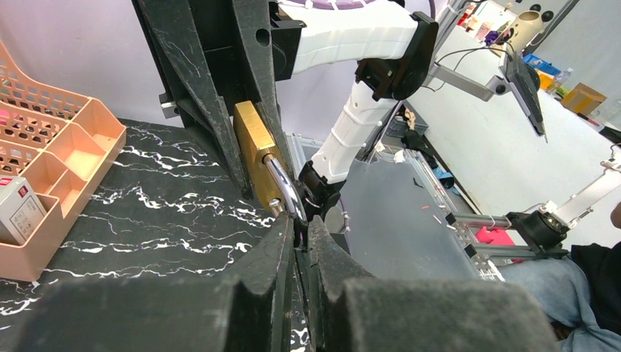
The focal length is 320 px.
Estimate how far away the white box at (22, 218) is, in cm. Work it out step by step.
Real size ≈ 8.6 cm
Edge pixels: (22, 177), (22, 243)
Size in pixels = 243 − 177 = 66 px
Distance from the camera = focal length × real size / size in pixels = 320 × 8.6 / 66 = 41.7 cm
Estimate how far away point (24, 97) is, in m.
0.588
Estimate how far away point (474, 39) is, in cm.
279.1
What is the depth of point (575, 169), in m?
1.910
